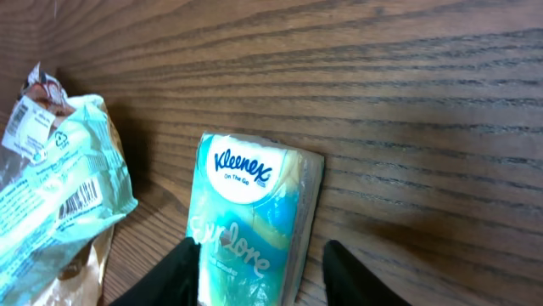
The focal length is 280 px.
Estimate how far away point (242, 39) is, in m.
0.14
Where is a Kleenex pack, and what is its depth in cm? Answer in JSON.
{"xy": [257, 175], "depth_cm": 10.5}
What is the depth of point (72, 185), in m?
0.15
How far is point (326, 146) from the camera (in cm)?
12.1
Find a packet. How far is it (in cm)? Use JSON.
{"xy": [66, 198], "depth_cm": 15.3}
